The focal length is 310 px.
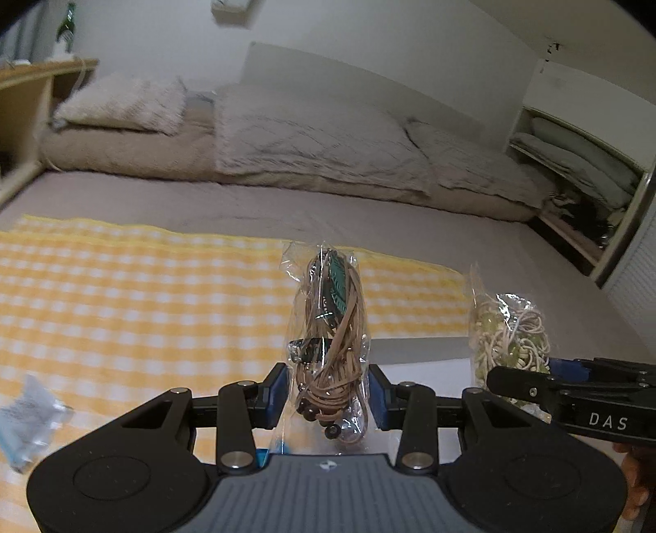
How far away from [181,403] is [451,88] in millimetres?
1506

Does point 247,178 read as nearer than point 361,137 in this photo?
Yes

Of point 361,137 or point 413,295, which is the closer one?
point 413,295

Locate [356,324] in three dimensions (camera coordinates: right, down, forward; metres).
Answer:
(0.015, 0.013, 0.161)

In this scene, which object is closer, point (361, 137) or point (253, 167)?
point (253, 167)

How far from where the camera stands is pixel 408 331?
469 mm

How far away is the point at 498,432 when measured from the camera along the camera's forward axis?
0.214 ft

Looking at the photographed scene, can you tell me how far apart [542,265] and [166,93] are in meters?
1.331

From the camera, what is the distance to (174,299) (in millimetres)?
383

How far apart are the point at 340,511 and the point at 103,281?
0.448m

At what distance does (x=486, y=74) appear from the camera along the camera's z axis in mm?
1014

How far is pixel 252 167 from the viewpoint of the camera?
712 millimetres

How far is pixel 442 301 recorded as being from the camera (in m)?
0.566

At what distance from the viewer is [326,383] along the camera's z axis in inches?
5.64

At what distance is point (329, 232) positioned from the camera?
2.120ft

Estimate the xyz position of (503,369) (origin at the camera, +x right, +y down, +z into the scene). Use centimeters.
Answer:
(9.8, 3.9, 14.7)

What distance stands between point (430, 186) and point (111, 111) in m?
0.999
